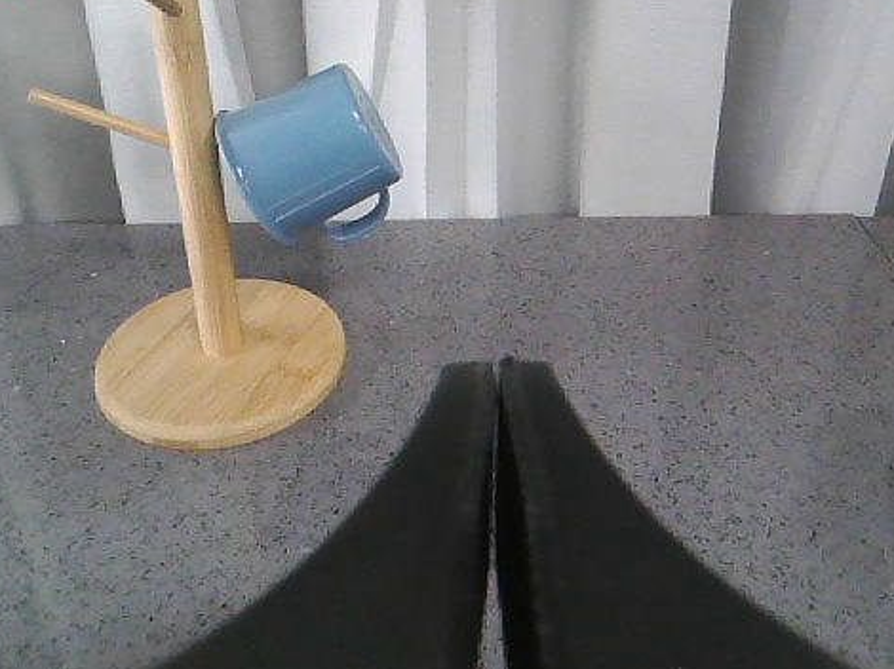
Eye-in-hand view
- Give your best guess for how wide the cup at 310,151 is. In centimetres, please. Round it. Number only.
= 7
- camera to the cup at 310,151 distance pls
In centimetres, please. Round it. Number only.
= 44
